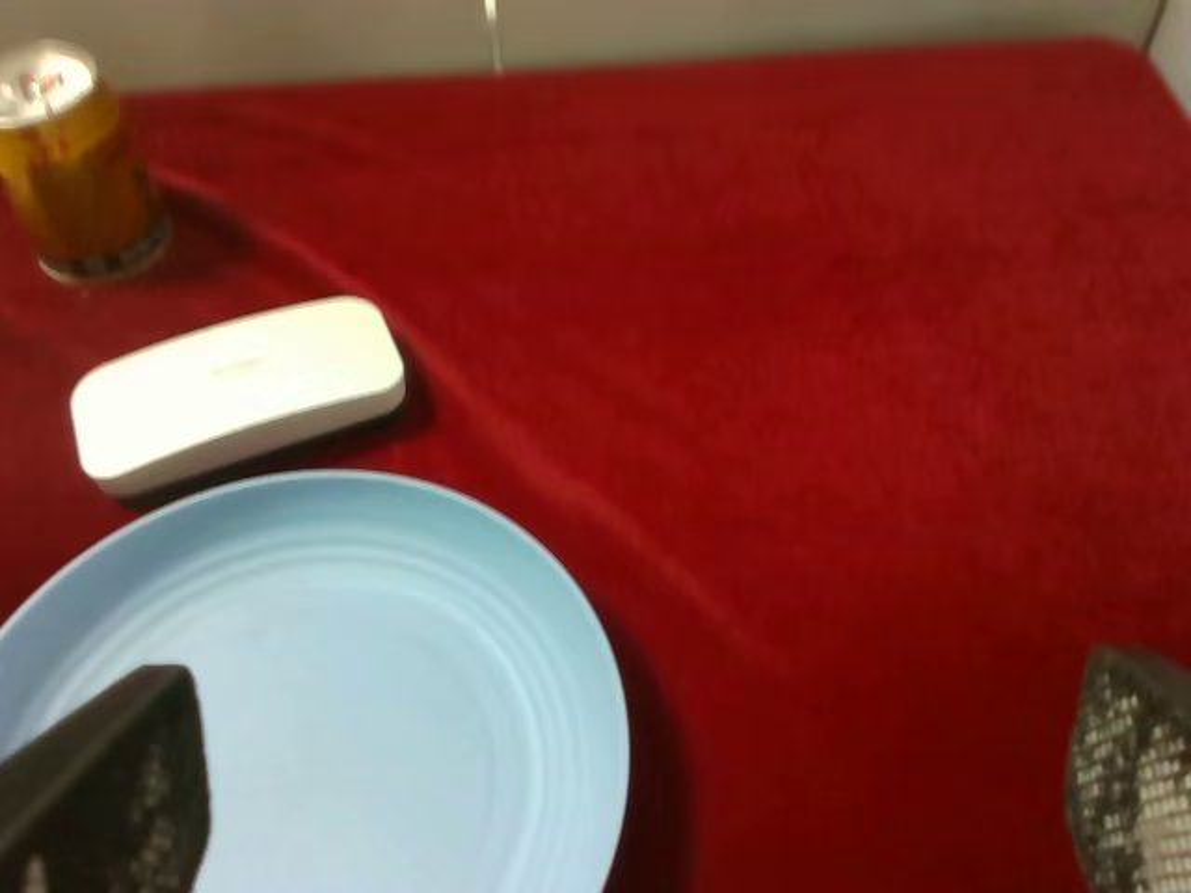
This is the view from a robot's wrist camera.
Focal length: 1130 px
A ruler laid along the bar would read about 12.8 centimetres.
